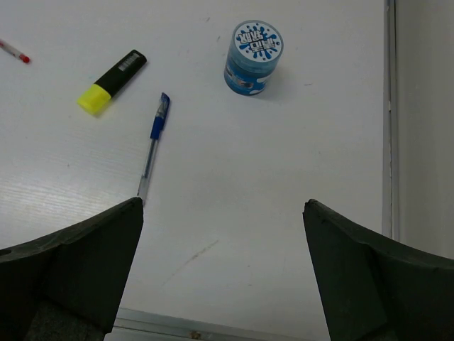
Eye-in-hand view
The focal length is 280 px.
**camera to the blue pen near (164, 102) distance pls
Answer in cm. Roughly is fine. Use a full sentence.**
The blue pen near (164, 102) is at a depth of 36 centimeters.

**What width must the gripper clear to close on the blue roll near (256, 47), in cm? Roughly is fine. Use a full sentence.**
The estimated width of the blue roll near (256, 47) is 6 centimeters.

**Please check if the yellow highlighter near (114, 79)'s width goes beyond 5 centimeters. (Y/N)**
N

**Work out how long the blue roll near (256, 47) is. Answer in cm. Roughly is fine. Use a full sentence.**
Taking its longest dimension, the blue roll near (256, 47) measures about 9 centimeters.

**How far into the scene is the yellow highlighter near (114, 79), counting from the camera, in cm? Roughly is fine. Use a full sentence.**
The depth at the yellow highlighter near (114, 79) is 35 centimeters.

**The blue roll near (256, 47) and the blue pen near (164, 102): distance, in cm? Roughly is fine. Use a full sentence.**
The vector from the blue roll near (256, 47) to the blue pen near (164, 102) has a length of 13 centimeters.

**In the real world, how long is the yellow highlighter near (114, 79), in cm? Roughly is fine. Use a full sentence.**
Measured along its longest side, the yellow highlighter near (114, 79) is about 10 centimeters.

